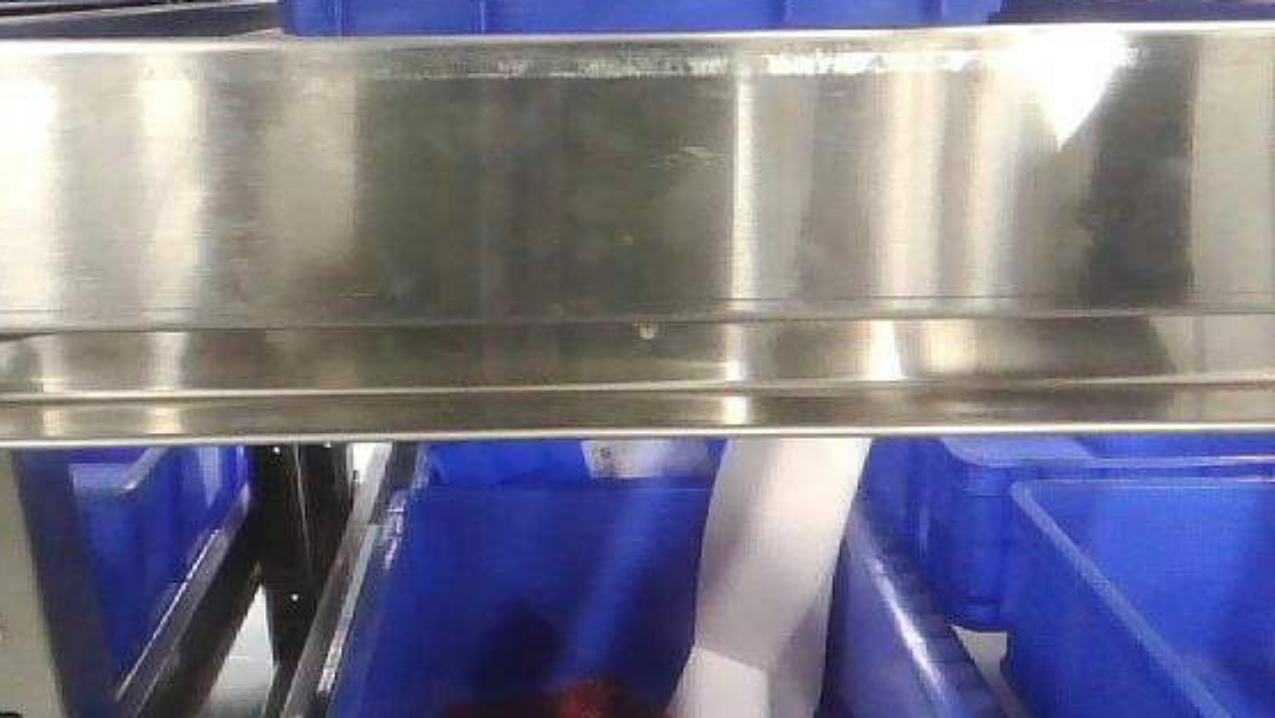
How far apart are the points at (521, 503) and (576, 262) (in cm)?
65.0
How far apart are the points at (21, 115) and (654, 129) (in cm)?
14.6
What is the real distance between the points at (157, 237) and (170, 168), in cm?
1.7
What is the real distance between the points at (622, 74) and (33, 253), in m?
0.146
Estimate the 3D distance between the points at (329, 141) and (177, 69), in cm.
3.8
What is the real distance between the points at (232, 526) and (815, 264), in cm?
101.4
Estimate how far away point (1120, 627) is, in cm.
73.2
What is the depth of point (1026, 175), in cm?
26.4
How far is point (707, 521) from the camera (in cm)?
87.4
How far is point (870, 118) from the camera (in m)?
0.261
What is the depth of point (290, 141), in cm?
26.1
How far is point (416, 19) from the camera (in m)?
0.521
